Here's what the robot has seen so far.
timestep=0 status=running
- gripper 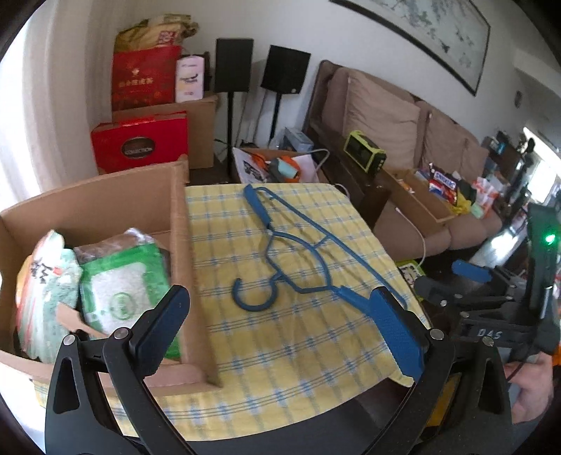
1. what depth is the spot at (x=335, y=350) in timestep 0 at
21.8 centimetres
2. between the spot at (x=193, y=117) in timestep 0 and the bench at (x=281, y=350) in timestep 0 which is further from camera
The spot at (x=193, y=117) in timestep 0
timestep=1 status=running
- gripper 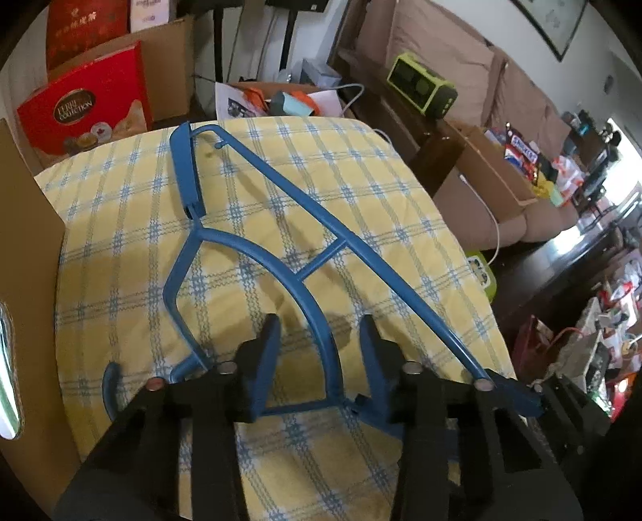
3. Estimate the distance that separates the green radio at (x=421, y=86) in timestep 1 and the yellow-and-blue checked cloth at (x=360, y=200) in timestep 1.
36.7 centimetres
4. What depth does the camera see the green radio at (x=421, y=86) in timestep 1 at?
35.8 centimetres
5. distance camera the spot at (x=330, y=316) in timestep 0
25.3 centimetres
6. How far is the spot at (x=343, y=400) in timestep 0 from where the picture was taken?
16.9 centimetres
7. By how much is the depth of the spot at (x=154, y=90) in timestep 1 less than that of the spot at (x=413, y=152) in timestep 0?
66.5 centimetres
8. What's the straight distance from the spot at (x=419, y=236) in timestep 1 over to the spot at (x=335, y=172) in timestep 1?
8.7 centimetres
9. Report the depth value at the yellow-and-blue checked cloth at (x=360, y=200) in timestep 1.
18.9 centimetres
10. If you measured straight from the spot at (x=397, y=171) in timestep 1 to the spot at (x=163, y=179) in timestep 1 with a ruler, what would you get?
20.8 centimetres
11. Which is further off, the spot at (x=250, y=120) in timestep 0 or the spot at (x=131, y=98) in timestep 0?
The spot at (x=250, y=120) in timestep 0
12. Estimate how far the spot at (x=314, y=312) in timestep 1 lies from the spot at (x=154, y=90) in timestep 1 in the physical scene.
62.1 centimetres
